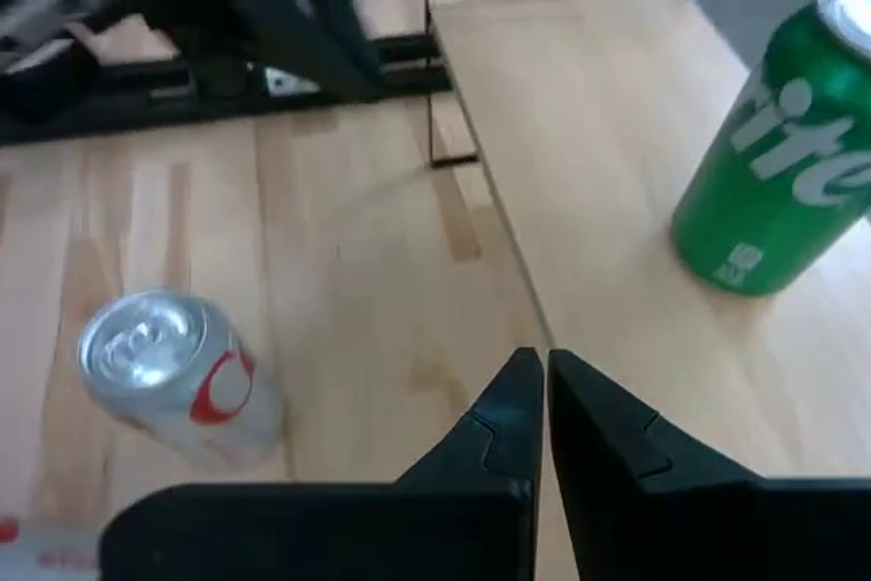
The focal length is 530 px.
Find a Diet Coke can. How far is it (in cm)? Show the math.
Position in the image: (176, 380)
Edge pixels: (151, 434), (221, 314)
Size in the image = √((221 − 151)² + (434 − 314)²) = 139 px
True size ≈ 6.4 cm
Depth = focal length × true size ÷ size in the image = 530 × 6.4 ÷ 139 = 24.4 cm
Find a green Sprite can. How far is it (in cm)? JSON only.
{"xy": [854, 99], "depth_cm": 15.8}
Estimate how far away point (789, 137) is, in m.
0.177
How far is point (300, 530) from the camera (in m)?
0.035
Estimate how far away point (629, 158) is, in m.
0.292
